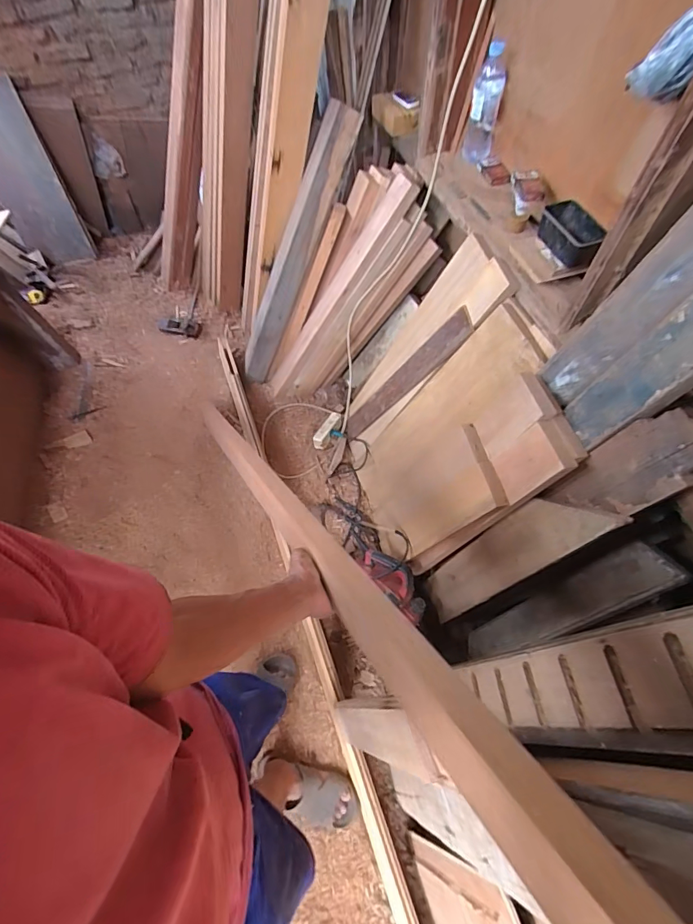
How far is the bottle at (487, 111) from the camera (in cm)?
101.0
